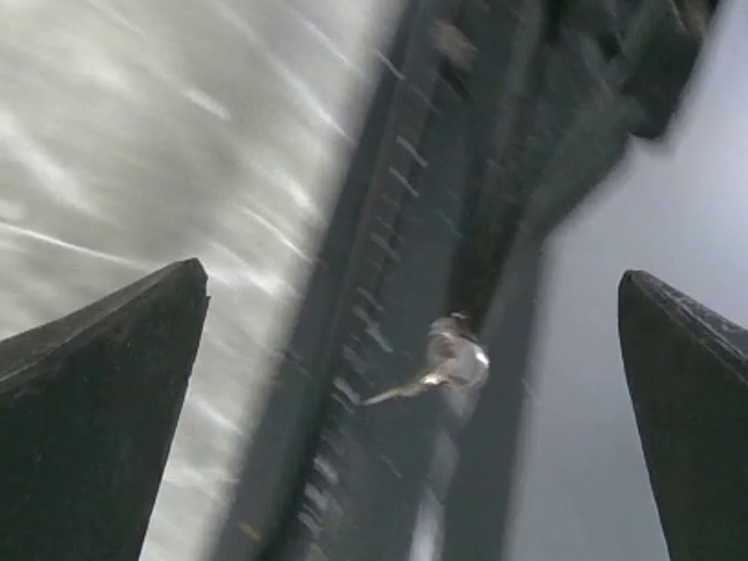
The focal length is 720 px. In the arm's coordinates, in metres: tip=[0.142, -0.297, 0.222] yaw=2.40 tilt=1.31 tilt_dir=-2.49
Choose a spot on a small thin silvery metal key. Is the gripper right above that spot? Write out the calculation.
Small thin silvery metal key: at (459, 362)
Going straight down, the gripper lands at: (165, 382)
Error right in the picture ~ 0.036 m
Error up in the picture ~ -0.009 m (measured parallel to the ground, though from here the point appears above the landing spot)
Picture right, in the arm's axes = (cos(yaw), sin(yaw)) = (cos(2.40), sin(2.40)) = (-0.737, 0.675)
Picture up, in the arm's axes = (-sin(yaw), cos(yaw)) = (-0.675, -0.737)
Move = error right * picture right + error up * picture up = 0.036 * (-0.737, 0.675) + (-0.009) * (-0.675, -0.737) = (-0.020, 0.031) m
Goal = tip + move = (0.142, -0.297) + (-0.020, 0.031) = (0.122, -0.266) m
Length of the move = sqrt((-0.020)**2 + 0.031**2) = 0.037 m
Lined up (within 0.02 m)? 0.037 >= 0.02, so no
